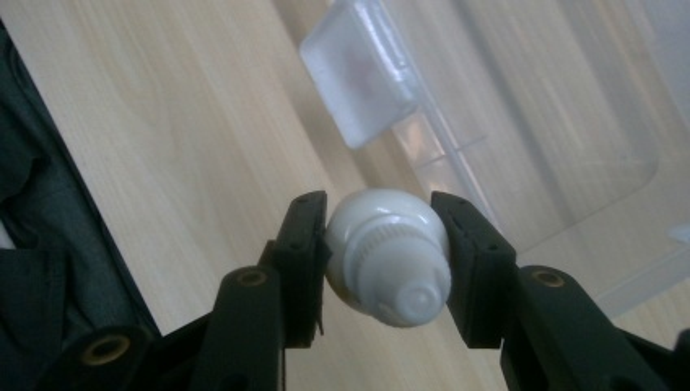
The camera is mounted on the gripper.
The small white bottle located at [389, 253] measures 1 in across.
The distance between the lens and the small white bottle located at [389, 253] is 3 in.
